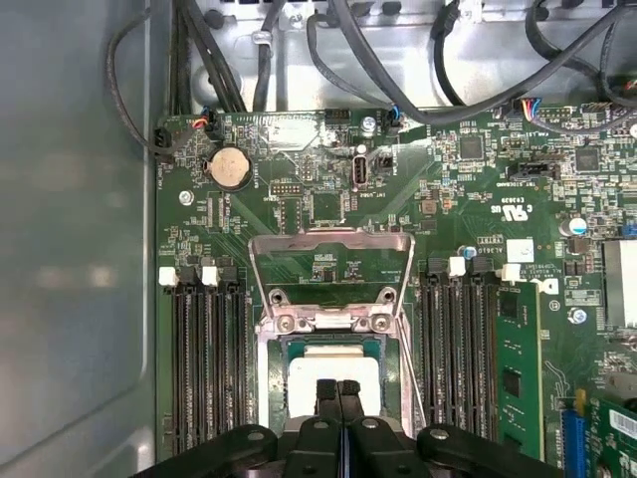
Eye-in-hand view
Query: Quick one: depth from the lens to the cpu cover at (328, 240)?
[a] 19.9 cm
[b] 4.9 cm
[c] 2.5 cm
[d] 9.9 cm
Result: a
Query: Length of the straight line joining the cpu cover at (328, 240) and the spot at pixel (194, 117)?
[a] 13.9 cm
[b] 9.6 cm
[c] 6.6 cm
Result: b
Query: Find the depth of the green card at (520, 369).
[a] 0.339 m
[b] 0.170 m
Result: b
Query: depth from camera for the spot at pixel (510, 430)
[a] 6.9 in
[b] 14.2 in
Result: a
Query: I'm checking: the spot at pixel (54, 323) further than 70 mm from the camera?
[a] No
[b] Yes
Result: b
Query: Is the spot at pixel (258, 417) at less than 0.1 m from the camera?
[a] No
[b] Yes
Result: a
